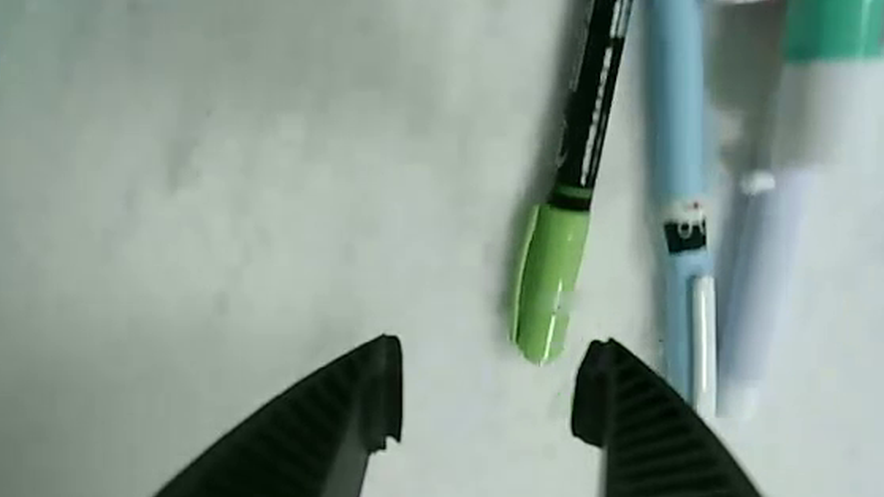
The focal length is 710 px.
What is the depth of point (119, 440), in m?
0.202
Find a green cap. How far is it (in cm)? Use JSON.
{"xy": [552, 276], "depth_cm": 18.9}
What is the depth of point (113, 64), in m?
0.175
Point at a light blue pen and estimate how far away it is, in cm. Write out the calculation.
Location: (680, 124)
Edge pixels: (649, 154), (706, 151)
Apparent size = sqrt((706 - 649)**2 + (154 - 151)**2) = 57 px
Actual size ~ 1.4 cm
Distance = focal length * actual size / apparent size = 710 * 1.4 / 57 = 17.4 cm
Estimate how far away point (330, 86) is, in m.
0.178
